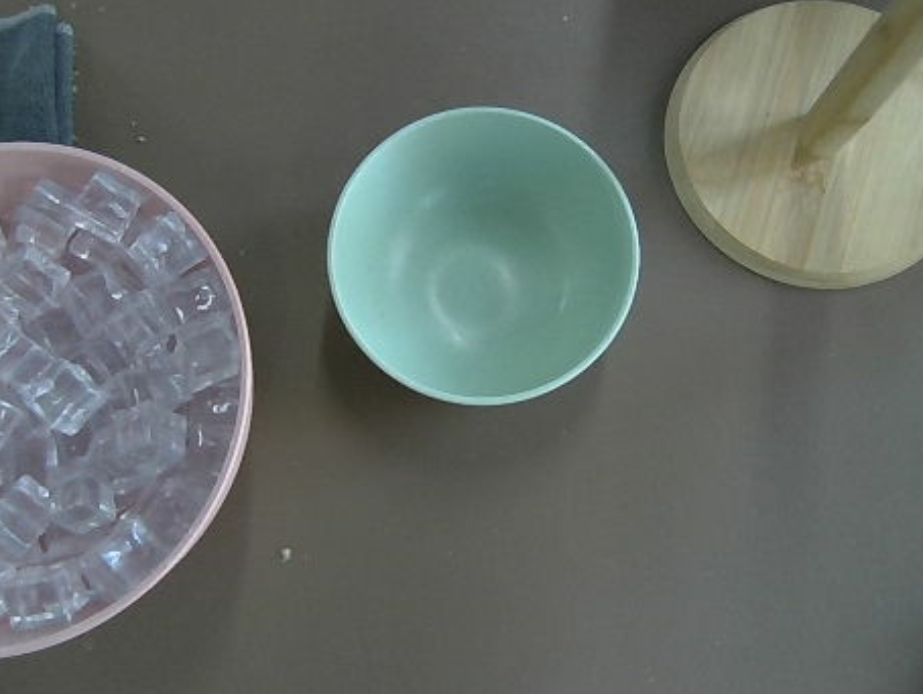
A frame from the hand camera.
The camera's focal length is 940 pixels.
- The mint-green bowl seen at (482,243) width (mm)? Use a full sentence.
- The physical width of the mint-green bowl seen at (482,243) comes out to 133 mm.
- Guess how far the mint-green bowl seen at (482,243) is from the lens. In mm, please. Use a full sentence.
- From the viewpoint of this photo, the mint-green bowl seen at (482,243) is 452 mm away.
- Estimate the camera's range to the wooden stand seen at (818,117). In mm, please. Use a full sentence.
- The distance between the lens and the wooden stand seen at (818,117) is 435 mm.
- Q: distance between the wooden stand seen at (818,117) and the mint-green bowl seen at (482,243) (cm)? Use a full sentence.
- The direct distance between the wooden stand seen at (818,117) and the mint-green bowl seen at (482,243) works out to 16.6 cm.
